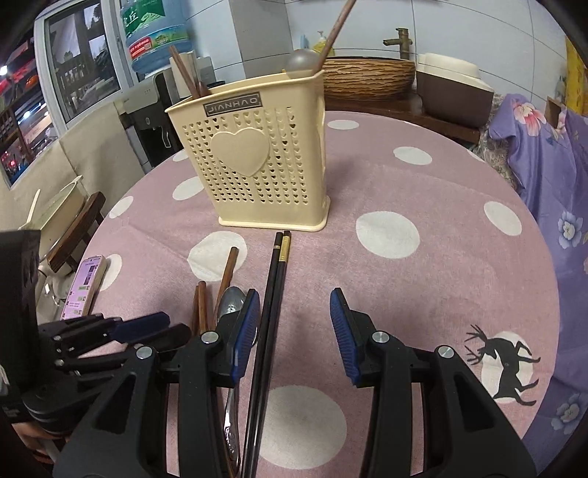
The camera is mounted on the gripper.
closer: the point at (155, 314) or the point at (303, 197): The point at (155, 314).
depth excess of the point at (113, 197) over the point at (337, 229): 53.6 cm.
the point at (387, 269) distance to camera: 19.6 cm.
